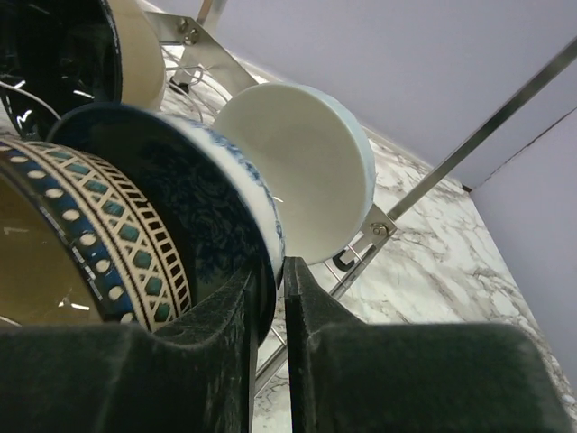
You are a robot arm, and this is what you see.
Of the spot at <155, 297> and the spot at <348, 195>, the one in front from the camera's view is the spot at <155, 297>.
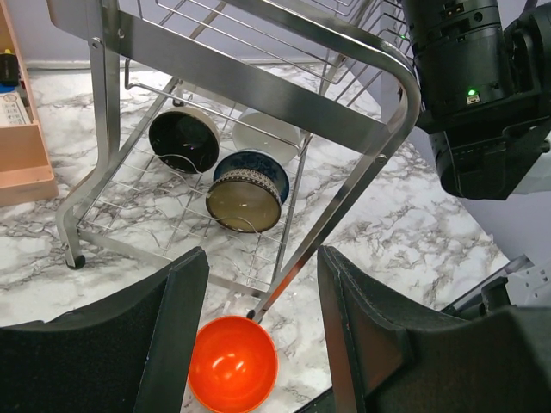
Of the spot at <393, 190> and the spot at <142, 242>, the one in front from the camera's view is the spot at <142, 242>.
